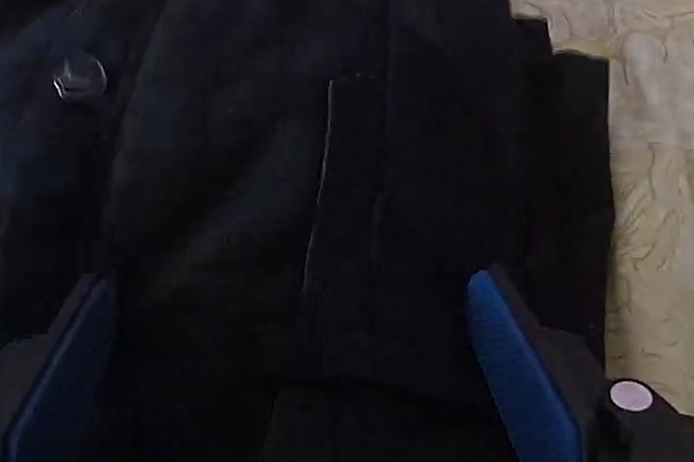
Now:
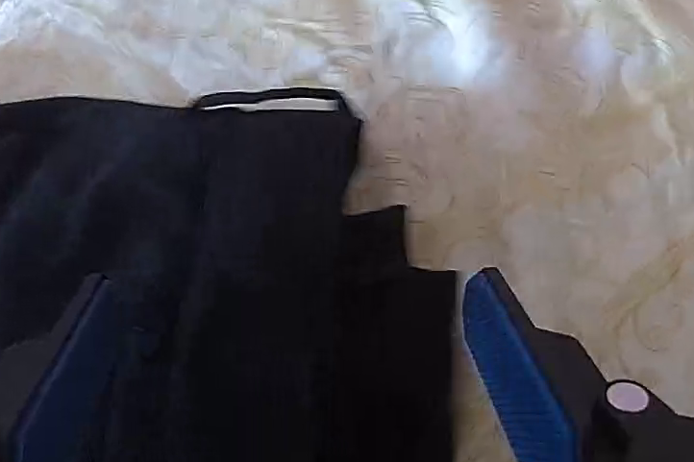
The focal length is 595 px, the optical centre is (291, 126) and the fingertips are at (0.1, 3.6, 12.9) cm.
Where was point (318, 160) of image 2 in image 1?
out of view
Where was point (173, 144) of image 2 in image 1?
out of view
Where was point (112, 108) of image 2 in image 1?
out of view
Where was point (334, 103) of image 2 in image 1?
out of view
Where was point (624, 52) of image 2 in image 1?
out of view
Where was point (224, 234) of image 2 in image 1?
[402, 24]
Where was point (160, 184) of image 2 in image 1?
out of view
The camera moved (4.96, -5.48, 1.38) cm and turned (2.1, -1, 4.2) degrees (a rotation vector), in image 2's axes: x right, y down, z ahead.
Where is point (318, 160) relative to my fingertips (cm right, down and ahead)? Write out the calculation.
Same point in image 1: out of view, so can't triangulate
Depth ≈ 16.2 cm
Right of the camera = (x − centre x) × depth ÷ focal length = (318 − 291) × 16.2 ÷ 595 = 0.7 cm
Down from the camera = (y − centre y) × depth ÷ focal length = (160 − 126) × 16.2 ÷ 595 = 0.9 cm
Offset = (right, down, depth) − fingertips = (0.7, 0.9, 16.2) − (0.1, 3.6, 12.9) = (0.6, -2.7, 3.3) cm
Would closing now pinch that exact spot? no
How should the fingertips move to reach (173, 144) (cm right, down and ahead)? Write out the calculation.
Same point in image 1: out of view, so can't triangulate
Depth ≈ 17.1 cm
Right of the camera = (x − centre x) × depth ÷ focal length = (173 − 291) × 17.1 ÷ 595 = -3.4 cm
Down from the camera = (y − centre y) × depth ÷ focal length = (144 − 126) × 17.1 ÷ 595 = 0.5 cm
Offset = (right, down, depth) − fingertips = (-3.4, 0.5, 17.1) − (0.1, 3.6, 12.9) = (-3.5, -3.1, 4.2) cm
Would closing now pinch that exact spot? no
